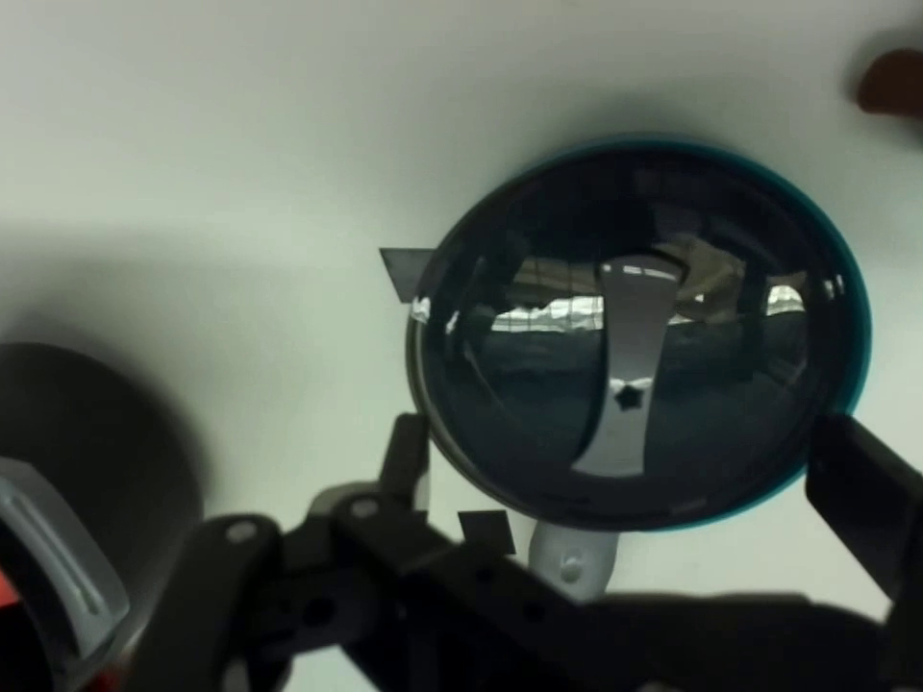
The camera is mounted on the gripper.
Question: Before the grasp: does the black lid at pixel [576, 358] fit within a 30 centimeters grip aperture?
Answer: yes

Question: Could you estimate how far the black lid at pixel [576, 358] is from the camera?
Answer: 7.1 inches

